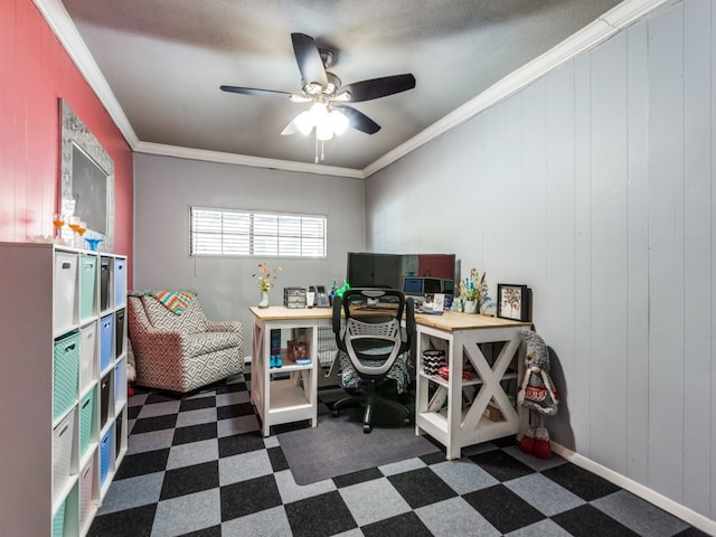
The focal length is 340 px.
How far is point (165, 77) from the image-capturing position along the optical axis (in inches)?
98.8

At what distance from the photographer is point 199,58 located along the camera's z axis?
227cm

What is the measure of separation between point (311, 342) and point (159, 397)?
167cm

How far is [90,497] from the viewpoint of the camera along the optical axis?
1586 mm

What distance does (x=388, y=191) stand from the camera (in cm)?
431

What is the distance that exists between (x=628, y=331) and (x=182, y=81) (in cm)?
336

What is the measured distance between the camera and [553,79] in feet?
7.34

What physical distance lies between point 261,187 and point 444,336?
322 cm

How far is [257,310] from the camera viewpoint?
2.73m

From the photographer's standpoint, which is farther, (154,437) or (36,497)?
(154,437)

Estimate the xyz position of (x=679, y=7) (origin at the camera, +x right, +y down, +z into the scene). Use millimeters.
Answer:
(1540, -1251, 1628)

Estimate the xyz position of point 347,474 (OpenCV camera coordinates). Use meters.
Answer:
(-0.06, 1.18, 1.94)

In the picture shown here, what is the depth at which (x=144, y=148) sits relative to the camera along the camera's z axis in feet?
12.7

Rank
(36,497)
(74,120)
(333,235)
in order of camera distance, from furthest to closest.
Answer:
(333,235) > (74,120) > (36,497)

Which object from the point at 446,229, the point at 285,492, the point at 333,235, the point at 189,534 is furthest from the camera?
the point at 333,235

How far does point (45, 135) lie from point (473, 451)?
3077 mm

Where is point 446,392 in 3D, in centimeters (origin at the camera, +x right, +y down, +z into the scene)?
(64, 90, 246)

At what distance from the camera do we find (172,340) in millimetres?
3100

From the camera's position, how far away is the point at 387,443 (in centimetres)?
230

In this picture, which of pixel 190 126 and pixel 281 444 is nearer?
pixel 281 444

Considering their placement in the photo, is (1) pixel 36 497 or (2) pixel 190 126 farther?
(2) pixel 190 126

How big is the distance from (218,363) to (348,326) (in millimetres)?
1619

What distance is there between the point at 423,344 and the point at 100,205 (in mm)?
2745
